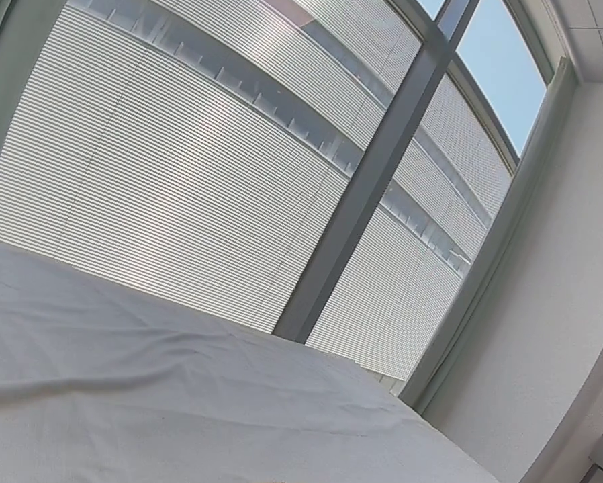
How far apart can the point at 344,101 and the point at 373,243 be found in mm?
636

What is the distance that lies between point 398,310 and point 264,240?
855 millimetres

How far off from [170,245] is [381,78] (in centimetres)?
119.7

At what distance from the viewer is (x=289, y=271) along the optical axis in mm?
1545

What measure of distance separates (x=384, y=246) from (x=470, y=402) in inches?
42.05

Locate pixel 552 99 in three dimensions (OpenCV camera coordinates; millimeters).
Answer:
(1698, -1068, 2142)

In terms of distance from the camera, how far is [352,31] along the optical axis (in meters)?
1.463

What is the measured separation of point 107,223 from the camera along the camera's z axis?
106.3cm

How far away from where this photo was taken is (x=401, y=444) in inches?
32.76

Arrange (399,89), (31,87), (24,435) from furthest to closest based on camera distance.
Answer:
(399,89), (31,87), (24,435)

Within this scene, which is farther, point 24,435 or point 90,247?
point 90,247

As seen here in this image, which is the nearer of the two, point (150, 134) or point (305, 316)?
point (150, 134)

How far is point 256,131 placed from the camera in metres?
1.314

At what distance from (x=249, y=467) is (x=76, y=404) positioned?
26.2 cm

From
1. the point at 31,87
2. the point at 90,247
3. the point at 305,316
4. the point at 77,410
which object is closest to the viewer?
the point at 77,410

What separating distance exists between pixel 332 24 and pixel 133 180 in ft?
3.322

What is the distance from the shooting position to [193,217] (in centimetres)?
123.9

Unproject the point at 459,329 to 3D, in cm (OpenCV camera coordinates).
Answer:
(95.0, 48.0, 193.7)

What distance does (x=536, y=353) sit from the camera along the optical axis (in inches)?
66.21

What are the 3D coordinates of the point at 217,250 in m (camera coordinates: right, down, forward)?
(-0.320, 0.026, 1.321)

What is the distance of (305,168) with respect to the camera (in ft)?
4.836

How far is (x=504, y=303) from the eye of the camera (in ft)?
6.325

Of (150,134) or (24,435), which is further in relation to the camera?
(150,134)
